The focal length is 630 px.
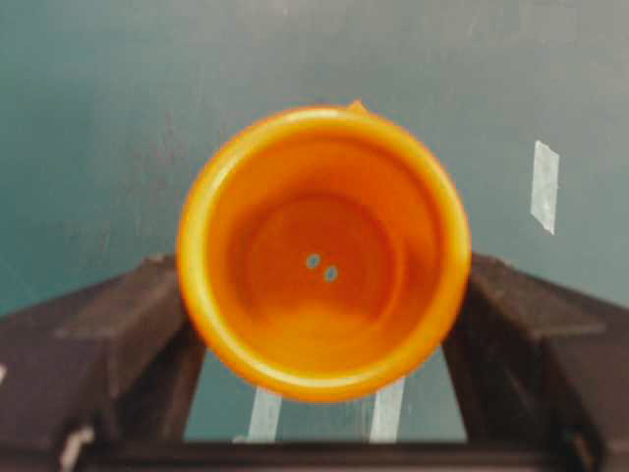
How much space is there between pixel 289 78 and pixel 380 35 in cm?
5.1

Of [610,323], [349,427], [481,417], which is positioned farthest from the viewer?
[349,427]

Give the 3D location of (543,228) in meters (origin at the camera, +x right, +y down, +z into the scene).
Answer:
(0.116, -0.002, 0.302)

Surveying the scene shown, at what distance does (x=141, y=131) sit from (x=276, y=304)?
0.18 meters

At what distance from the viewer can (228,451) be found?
76 mm

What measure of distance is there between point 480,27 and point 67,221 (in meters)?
0.23

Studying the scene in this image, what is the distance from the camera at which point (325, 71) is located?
309 mm

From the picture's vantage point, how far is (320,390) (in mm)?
113

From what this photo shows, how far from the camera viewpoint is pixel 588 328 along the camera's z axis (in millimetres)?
89

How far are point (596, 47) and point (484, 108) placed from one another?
6.7 centimetres

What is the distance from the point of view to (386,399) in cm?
29.0

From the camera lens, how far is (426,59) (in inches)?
12.28

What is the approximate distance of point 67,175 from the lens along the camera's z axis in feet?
0.98

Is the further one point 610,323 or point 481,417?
point 481,417

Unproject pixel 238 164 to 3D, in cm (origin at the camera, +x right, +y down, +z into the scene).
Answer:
(-1.3, -1.3, 12.1)

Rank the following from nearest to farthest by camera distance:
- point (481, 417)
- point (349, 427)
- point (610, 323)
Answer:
point (610, 323), point (481, 417), point (349, 427)

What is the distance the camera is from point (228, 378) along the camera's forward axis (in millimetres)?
290

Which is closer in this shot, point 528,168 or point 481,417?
point 481,417

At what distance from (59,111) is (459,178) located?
0.648ft

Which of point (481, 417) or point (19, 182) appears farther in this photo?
point (19, 182)

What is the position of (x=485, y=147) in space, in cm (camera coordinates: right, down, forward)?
(8.9, -4.1, 30.7)

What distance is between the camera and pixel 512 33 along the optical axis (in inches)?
12.39

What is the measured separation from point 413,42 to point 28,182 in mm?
200
